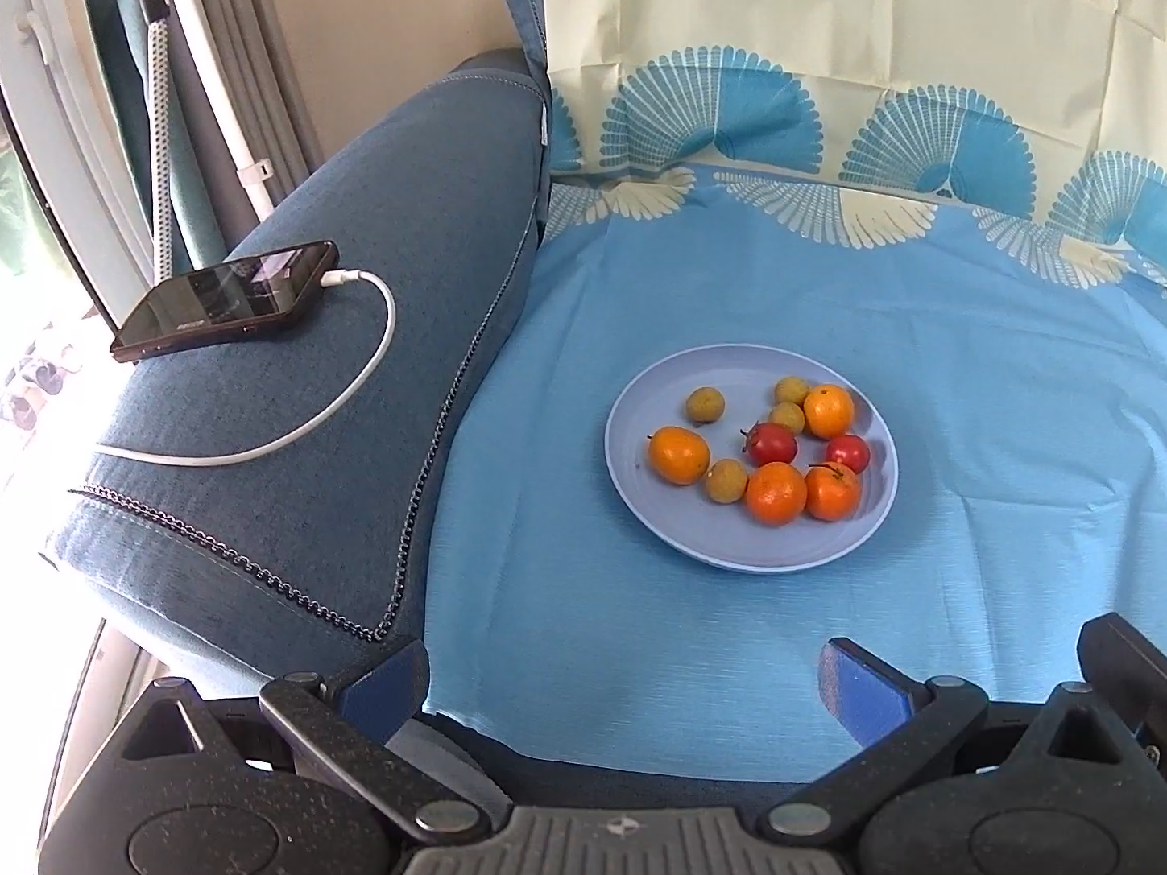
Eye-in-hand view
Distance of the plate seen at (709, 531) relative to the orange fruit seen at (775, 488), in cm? 4.9 cm
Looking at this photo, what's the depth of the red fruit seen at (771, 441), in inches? 15.0 in
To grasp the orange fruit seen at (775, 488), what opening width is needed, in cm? 3.9 cm
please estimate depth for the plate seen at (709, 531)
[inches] 14.4 in
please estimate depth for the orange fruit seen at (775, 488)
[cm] 35.0 cm
